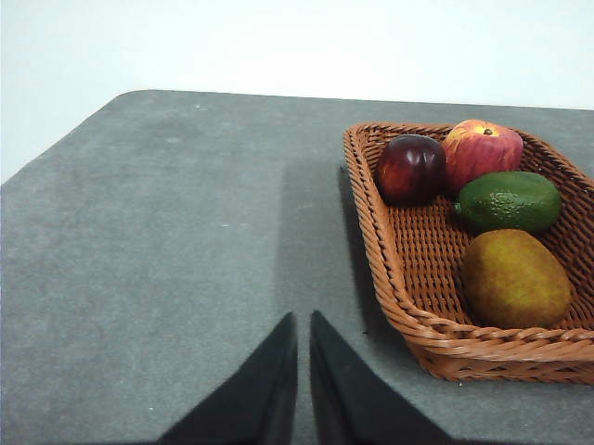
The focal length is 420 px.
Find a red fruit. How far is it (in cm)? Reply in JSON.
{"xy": [409, 176], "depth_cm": 36.7}
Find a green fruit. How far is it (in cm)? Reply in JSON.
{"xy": [502, 199], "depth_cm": 32.8}
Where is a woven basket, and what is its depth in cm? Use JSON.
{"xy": [415, 245], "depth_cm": 34.4}
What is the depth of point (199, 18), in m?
0.637
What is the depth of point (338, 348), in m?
0.098
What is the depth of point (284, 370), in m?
0.090
